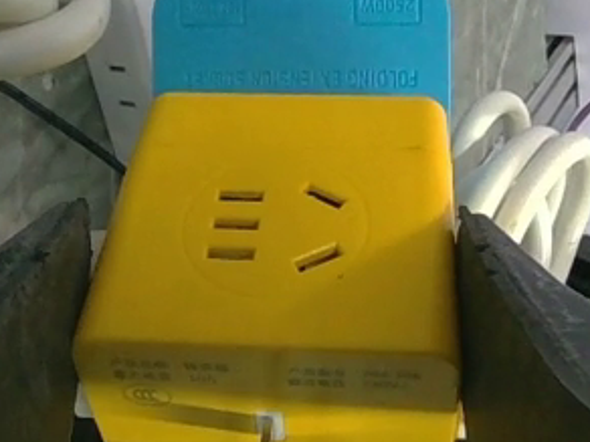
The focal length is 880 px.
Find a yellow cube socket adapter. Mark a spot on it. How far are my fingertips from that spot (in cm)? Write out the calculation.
Where the fingertips would meet: pixel (278, 225), depth ≈ 14.9 cm
Yellow cube socket adapter: pixel (271, 309), depth ≈ 12.8 cm
Forward = object depth - fingertip depth = 12.8 - 14.9 = -2.1 cm
Right of the fingertips ≈ 0.0 cm
Down from the fingertips ≈ 1.0 cm
Straight-line distance = √(forward² + right² + down²) = √((-2.1)² + 0.0² + 1.0²) = 2.3 cm
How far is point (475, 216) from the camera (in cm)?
13.8
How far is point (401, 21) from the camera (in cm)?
19.0
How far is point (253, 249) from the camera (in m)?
0.136
